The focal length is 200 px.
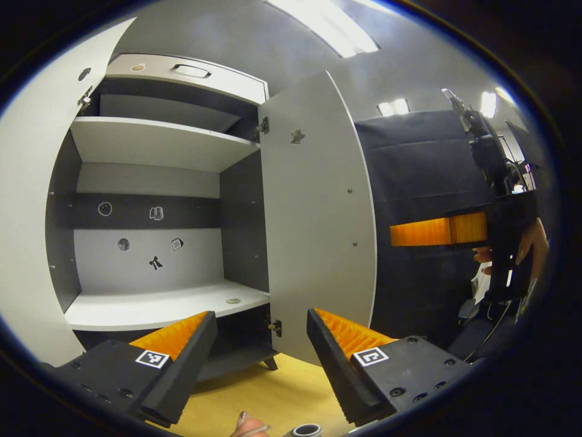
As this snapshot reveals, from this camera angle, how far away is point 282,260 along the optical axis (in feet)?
1.376

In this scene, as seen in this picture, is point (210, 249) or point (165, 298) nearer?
point (165, 298)

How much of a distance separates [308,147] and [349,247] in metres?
0.233

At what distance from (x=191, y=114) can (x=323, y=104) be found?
0.431 meters

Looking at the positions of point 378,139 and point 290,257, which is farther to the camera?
point 378,139

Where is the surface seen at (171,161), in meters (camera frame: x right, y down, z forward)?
(-0.359, -0.203, 0.488)

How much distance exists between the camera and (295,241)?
0.395 meters

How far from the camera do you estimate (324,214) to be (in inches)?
13.79

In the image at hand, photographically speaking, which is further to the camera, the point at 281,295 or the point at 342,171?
the point at 281,295

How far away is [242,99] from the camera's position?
1.486 ft

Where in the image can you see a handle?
[191, 70]

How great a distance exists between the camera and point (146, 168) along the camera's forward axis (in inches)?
18.30

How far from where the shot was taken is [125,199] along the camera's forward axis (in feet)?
1.334

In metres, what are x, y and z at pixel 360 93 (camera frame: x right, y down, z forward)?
(1.043, -1.918, 2.010)

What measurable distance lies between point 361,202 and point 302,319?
11.80 inches

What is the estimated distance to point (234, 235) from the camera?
0.578 m

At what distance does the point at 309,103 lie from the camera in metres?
0.361

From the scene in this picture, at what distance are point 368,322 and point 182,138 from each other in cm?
58.9
